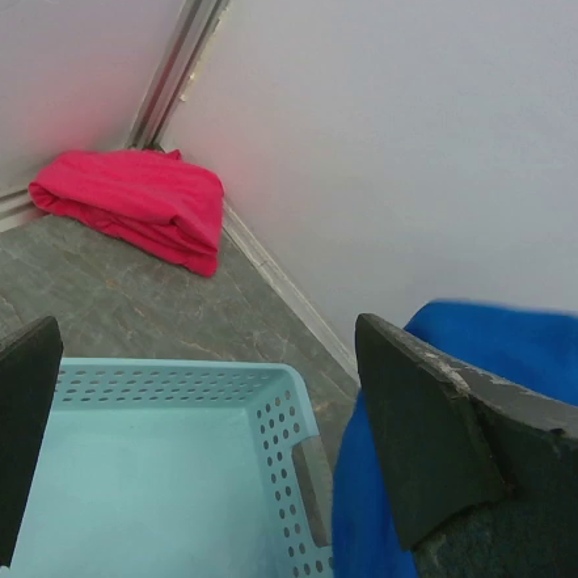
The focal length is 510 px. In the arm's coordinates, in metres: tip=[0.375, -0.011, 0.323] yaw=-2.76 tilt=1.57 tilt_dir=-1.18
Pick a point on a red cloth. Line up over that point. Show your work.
Red cloth: at (138, 199)
Where the gripper would land: (10, 537)
Gap right in the image ≈ 0.045 m
Gap up in the image ≈ 0.315 m
Image right, in the arm's axes = (cos(yaw), sin(yaw)) = (cos(-2.76), sin(-2.76)) = (-0.928, -0.372)
Image up, in the arm's axes = (-sin(yaw), cos(yaw)) = (0.372, -0.928)
Move = gap right · image right + gap up · image up = 0.045 · (-0.928, -0.372) + 0.315 · (0.372, -0.928) = (0.075, -0.309) m
New position = tip + move = (0.375, -0.011) + (0.075, -0.309) = (0.450, -0.320) m
Length of the move = √(0.075² + (-0.309)²) = 0.318 m
Already lined up (within 0.02 m)? 0.318 ≥ 0.02, so no
